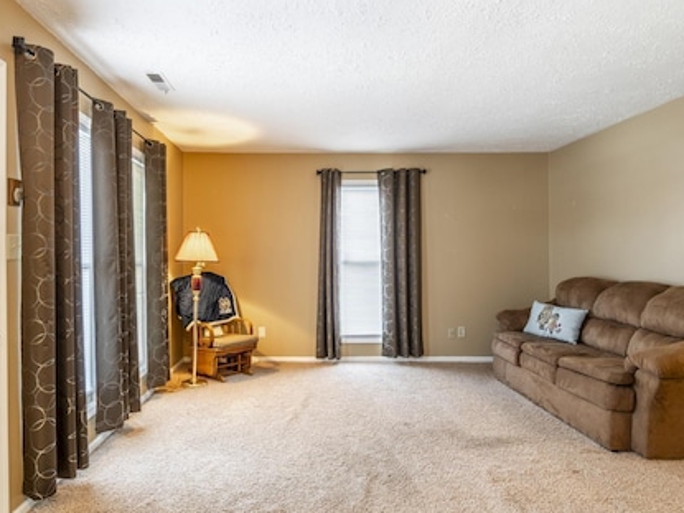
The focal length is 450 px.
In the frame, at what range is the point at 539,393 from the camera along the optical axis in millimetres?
3717

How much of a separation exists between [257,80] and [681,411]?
340 cm

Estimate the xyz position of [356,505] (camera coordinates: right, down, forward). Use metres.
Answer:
(0.07, 1.24, 2.24)

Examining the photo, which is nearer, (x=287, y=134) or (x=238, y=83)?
(x=238, y=83)

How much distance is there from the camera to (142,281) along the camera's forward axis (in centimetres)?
400

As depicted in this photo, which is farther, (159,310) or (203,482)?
(159,310)

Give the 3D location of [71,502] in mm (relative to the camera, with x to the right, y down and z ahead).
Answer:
(-1359, 1232, 2201)

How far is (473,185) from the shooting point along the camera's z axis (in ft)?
17.5

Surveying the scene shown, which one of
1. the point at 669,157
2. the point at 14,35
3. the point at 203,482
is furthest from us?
the point at 669,157

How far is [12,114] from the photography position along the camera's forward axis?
2030 millimetres

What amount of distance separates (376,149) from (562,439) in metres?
3.36

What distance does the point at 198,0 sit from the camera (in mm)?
2098

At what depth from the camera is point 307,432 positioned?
3166mm

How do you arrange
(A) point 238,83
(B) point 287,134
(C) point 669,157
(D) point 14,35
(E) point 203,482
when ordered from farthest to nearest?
(B) point 287,134, (C) point 669,157, (A) point 238,83, (E) point 203,482, (D) point 14,35

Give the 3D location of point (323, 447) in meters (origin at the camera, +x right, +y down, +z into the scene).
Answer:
(-0.12, 1.25, 2.93)

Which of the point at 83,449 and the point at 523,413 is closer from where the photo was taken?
the point at 83,449

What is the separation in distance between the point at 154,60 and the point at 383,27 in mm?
1425

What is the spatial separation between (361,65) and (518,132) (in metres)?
2.31

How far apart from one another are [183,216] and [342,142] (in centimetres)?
199

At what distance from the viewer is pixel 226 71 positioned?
2.90m

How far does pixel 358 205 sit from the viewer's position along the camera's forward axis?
17.6 feet

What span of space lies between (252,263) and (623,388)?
147 inches

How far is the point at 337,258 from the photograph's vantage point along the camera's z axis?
513 cm
